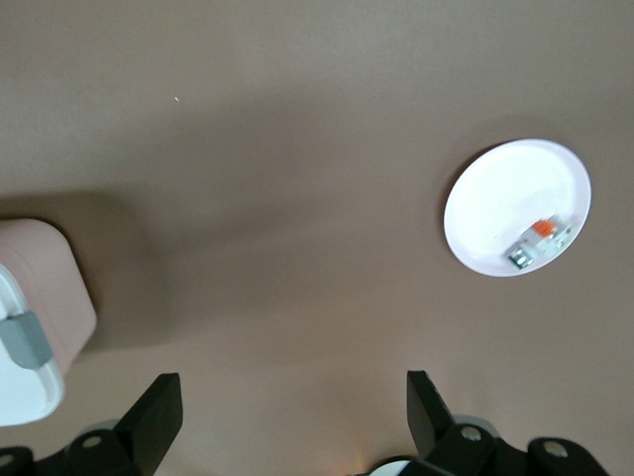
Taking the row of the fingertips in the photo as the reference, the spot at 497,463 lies below it.
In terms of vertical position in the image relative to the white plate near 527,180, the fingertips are further down.
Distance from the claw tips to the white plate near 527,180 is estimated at 17.7 inches.
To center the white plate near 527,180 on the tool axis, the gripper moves 11.1 inches right and 3.8 inches up.
